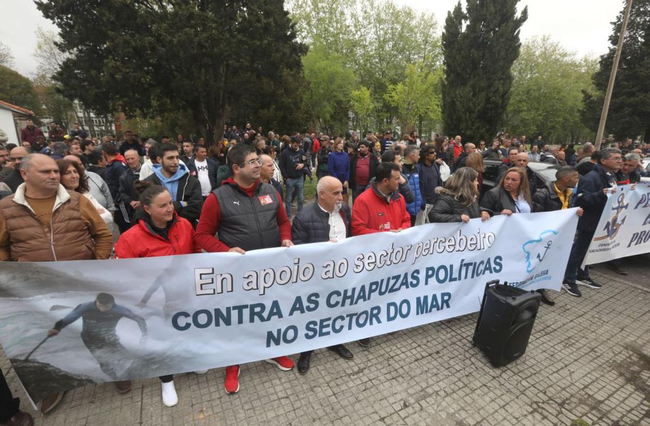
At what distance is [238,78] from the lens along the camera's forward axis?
1773 centimetres

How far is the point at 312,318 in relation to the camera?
305 cm

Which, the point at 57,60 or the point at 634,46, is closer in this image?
the point at 634,46

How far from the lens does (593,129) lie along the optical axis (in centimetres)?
3056

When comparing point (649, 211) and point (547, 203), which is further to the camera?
point (649, 211)

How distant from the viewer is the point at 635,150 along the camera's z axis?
8562mm

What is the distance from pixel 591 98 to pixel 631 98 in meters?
3.16

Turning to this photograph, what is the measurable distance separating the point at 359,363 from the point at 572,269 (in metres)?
3.65

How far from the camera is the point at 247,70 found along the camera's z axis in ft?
56.8

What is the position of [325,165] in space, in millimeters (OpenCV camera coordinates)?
(23, -1354, 8977)

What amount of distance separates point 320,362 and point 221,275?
1.42 metres

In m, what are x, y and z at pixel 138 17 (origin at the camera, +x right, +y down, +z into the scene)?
(-8.04, -8.46, 13.74)

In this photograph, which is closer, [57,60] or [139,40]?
[139,40]

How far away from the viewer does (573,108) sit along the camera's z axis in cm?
3628

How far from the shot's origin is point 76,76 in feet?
50.5

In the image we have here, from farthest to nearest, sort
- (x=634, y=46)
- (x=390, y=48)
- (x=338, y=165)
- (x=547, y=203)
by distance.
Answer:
(x=390, y=48) → (x=634, y=46) → (x=338, y=165) → (x=547, y=203)

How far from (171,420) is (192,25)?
15.9 meters

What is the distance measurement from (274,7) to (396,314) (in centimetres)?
1763

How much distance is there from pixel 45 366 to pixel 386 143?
53.8 feet

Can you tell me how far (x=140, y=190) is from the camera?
12.3 ft

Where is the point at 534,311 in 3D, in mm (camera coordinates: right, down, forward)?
(2054, 970, 3119)

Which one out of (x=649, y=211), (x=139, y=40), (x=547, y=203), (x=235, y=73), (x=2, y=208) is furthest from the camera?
(x=235, y=73)

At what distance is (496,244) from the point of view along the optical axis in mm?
3707
